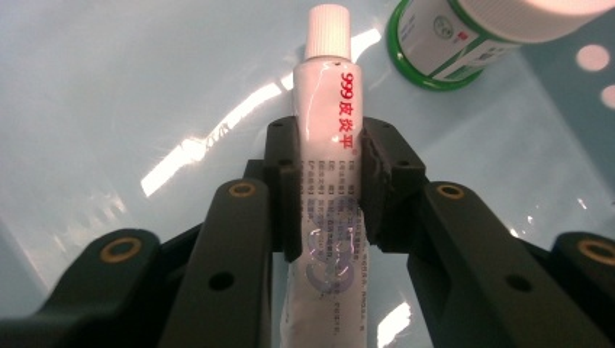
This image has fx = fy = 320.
From the viewpoint of this photo, the green label at pixel 454,44 is 8.6 centimeters away.
The depth of the spot at pixel 253,212 is 7.0 centimeters.
The distance from the camera to the white ointment tube at pixel 327,123 is 9.4 centimeters.
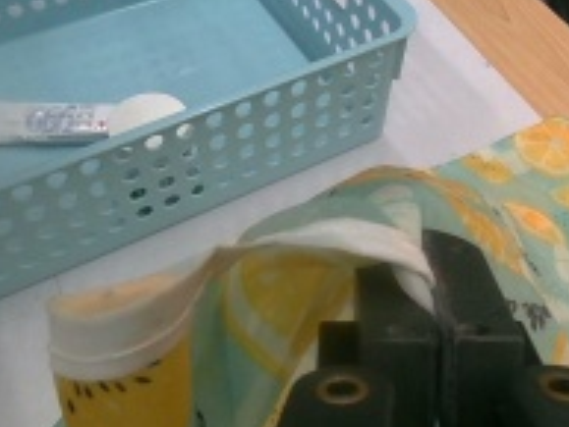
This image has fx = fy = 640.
From the viewpoint of this photo, the small white tube at pixel 48,119 is 39.0 centimeters away.
The depth of the spot at pixel 19,160 is 38.6 centimeters.
The distance from the camera to the spot at pixel 417,110 is 40.3 centimeters.
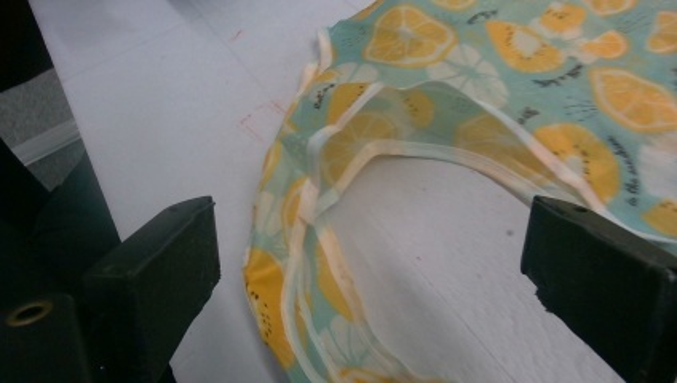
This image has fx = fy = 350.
From the viewpoint of this photo, the fruit-print garment at pixel 447,102 is 16.9 centimeters away.
The depth of the spot at pixel 155,90 is 22.5 centimeters.
The distance from the camera to the spot at pixel 136,23 is 26.2 centimeters.
